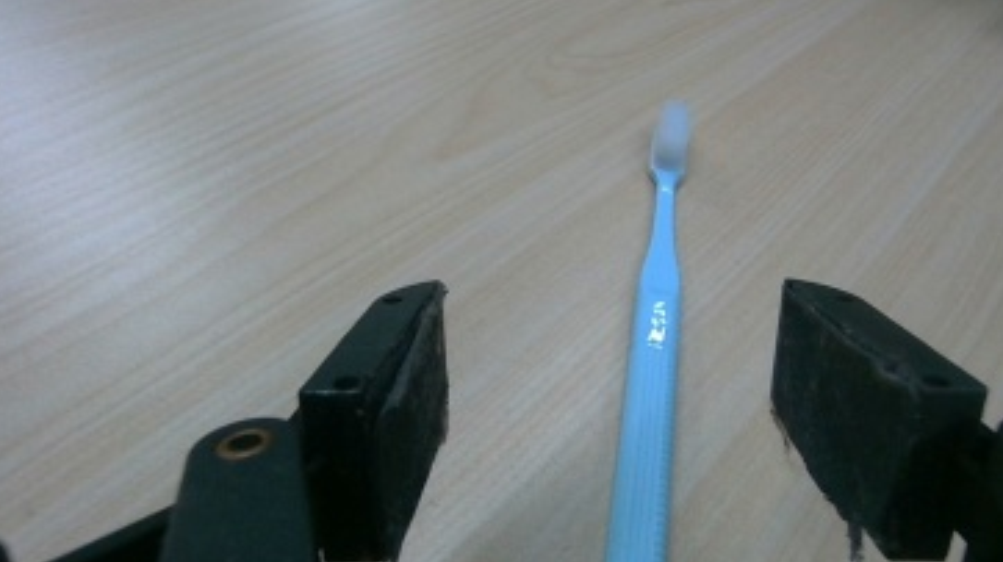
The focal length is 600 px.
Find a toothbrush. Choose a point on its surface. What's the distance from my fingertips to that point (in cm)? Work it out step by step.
Where the fingertips would meet: pixel (616, 320), depth: about 11.4 cm
Toothbrush: pixel (641, 502), depth: about 13.5 cm
Ahead = object depth - fingertip depth = 13.5 - 11.4 = 2.1 cm
Right of the fingertips: about 0.7 cm
Down from the fingertips: about 4.2 cm
Straight-line distance = sqrt(ahead^2 + right^2 + down^2) = sqrt(2.1^2 + 0.7^2 + 4.2^2) = 4.7 cm
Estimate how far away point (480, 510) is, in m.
0.14
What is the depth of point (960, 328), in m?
0.18
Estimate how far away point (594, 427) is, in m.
0.15
